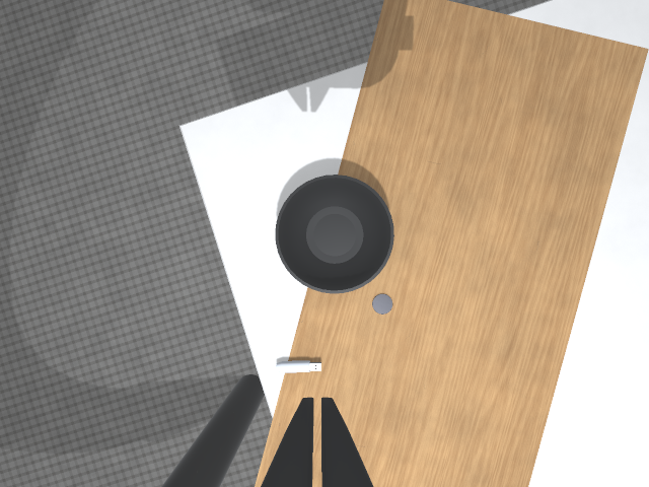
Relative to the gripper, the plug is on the left.
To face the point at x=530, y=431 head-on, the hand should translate 22 centimetres right and 21 centimetres down.
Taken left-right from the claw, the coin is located 7 centimetres right.
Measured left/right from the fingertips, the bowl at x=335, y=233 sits 2 centimetres right.
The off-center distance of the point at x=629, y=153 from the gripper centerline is 32 centimetres right.
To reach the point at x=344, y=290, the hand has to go right.
